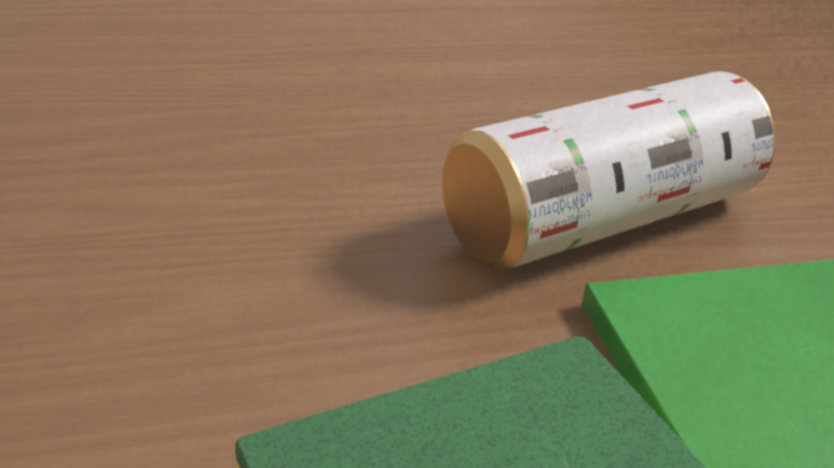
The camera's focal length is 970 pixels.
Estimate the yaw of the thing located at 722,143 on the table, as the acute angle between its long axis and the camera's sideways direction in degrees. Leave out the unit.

31

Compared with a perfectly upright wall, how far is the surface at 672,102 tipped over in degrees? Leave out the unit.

79

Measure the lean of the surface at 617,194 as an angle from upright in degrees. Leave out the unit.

14

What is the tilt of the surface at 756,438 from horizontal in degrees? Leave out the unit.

0

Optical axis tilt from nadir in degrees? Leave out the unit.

55

